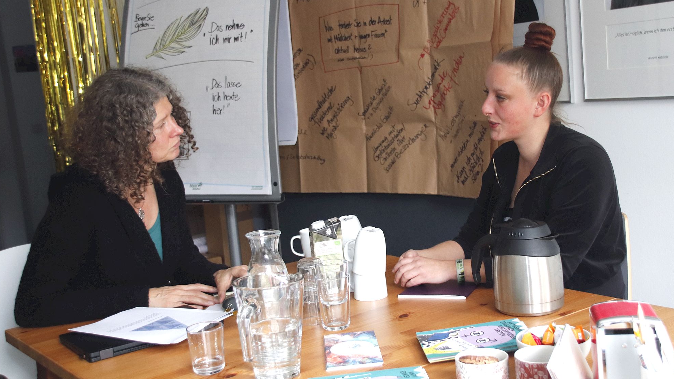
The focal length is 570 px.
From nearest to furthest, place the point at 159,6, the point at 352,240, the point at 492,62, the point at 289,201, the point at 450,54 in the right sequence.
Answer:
the point at 352,240 → the point at 492,62 → the point at 450,54 → the point at 159,6 → the point at 289,201

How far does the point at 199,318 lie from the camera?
1.27 meters

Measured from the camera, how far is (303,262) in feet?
4.39

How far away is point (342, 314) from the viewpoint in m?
1.17

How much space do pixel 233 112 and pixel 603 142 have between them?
1.49 m

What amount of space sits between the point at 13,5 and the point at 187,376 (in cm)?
336

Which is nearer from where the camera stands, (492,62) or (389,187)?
(492,62)

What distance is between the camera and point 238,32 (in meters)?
2.51

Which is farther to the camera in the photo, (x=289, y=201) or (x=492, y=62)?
(x=289, y=201)

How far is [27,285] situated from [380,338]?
0.93 meters

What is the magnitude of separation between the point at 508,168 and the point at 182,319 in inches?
43.4

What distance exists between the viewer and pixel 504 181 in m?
1.82

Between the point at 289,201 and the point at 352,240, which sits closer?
the point at 352,240

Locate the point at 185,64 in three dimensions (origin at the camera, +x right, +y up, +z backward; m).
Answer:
(-0.69, 0.57, -2.61)

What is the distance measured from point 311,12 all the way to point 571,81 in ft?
4.27

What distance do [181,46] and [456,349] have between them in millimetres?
2114

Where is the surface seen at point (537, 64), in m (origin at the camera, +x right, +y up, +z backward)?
(0.60, 0.37, -1.70)

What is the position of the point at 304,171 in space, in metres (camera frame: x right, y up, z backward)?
(-0.17, 0.09, -2.98)

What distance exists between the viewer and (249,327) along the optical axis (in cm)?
95

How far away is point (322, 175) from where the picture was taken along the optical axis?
9.57 feet

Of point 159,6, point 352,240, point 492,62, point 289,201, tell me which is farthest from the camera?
point 289,201

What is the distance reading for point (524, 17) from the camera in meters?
2.07

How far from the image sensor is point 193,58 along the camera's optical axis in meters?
2.60
